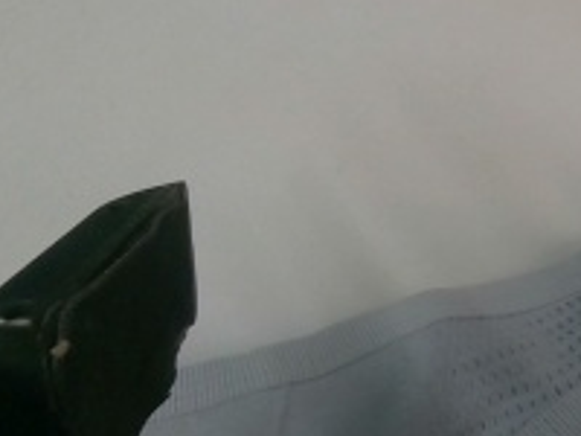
Query: Based on this photo, what's the distance between the spot at pixel column 100, row 428 and the spot at pixel column 443, row 318? In centimeters, please. Digits only.
Result: 9.1
Query: How far is the spot at pixel column 137, row 74 beyond the spot at pixel column 344, row 146 as seen from the camera? In centimeters, please. Digits only.
Result: 3.7
Query: What's the range from the camera to the spot at pixel column 100, row 428? In centimeters, please. Digits only.
Result: 7.4
Query: I want the one farther from the camera, the spot at pixel column 489, row 91 or the spot at pixel column 443, row 318.
Result: spot at pixel column 489, row 91
Query: Depth reading at the spot at pixel column 286, row 106? In centimeters, please. Digits only.
Result: 23.6
Query: Depth to the spot at pixel column 262, row 74, please. In centimeters, please. Digits only.
Result: 24.6
